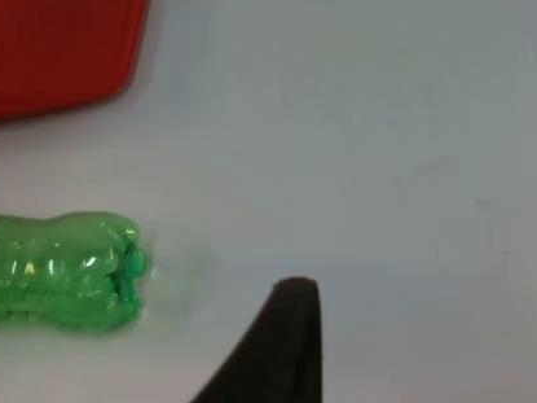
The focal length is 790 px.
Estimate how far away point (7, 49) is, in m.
0.557
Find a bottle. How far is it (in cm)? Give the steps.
Pixel: (66, 271)
Opposite edges: (42, 320), (45, 219)
Apparent size = √((45 - 42)² + (320 - 219)²) = 101 px
Real size ≈ 5.1 cm
Depth = focal length × real size / apparent size = 790 × 5.1 / 101 = 39.9 cm
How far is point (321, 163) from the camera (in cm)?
48.2
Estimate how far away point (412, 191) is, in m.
0.465
